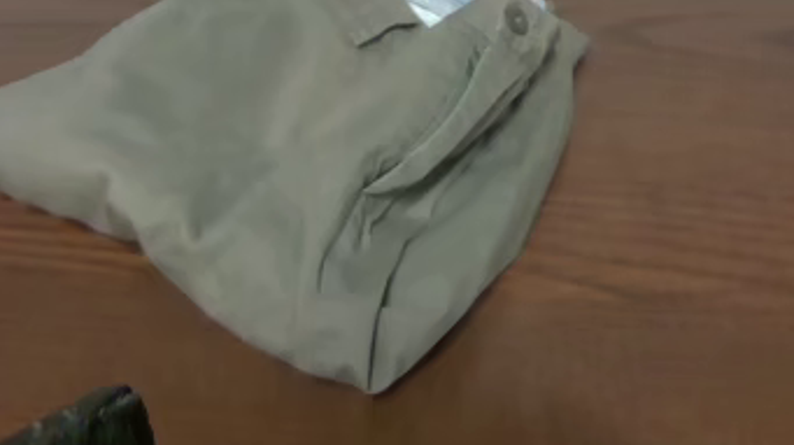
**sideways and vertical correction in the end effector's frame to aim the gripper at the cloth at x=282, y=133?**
left by 111 mm, down by 83 mm

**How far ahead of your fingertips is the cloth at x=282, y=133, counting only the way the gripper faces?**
269 mm

